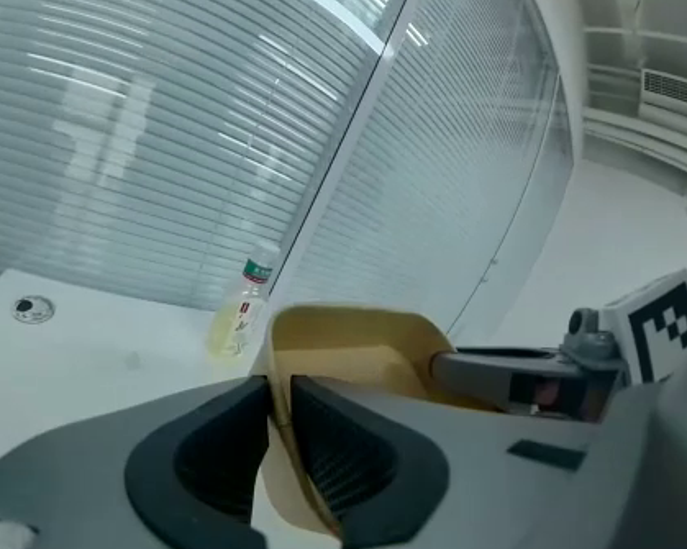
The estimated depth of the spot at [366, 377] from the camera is 0.171 meters.
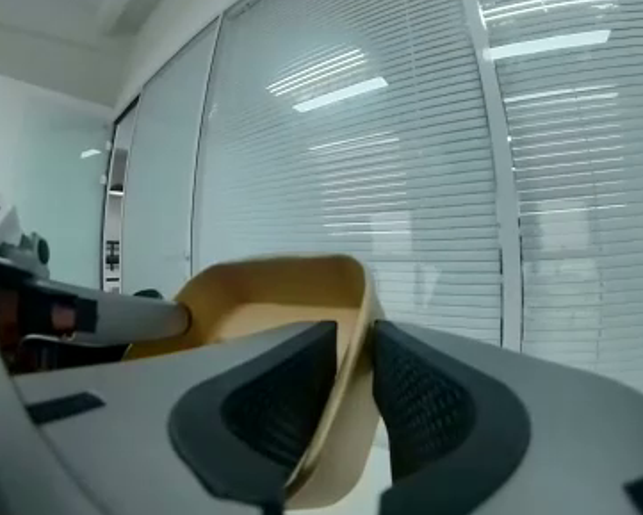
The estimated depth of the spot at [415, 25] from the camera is 0.473 meters.
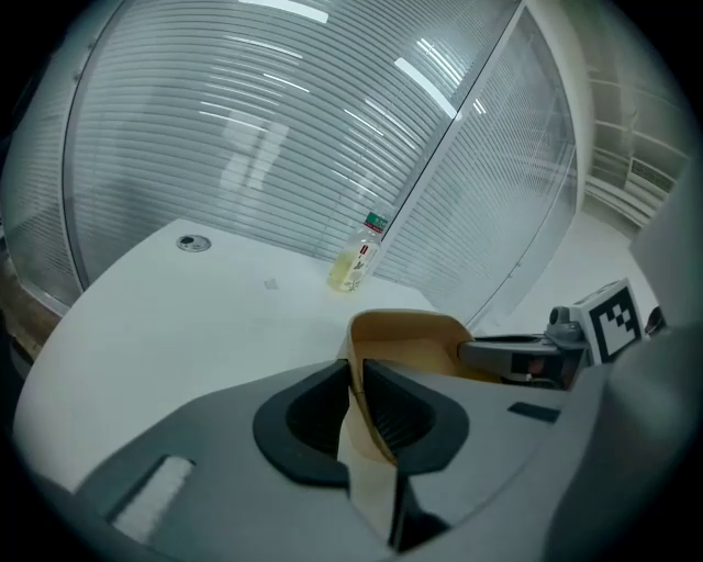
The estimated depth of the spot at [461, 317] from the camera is 1.005 meters.
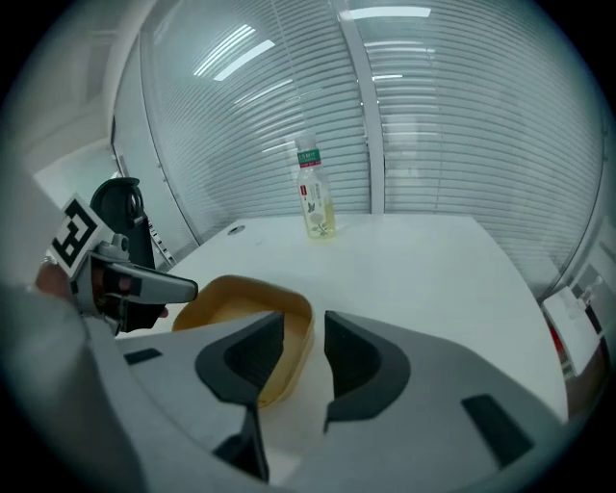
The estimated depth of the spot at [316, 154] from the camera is 0.232 meters.
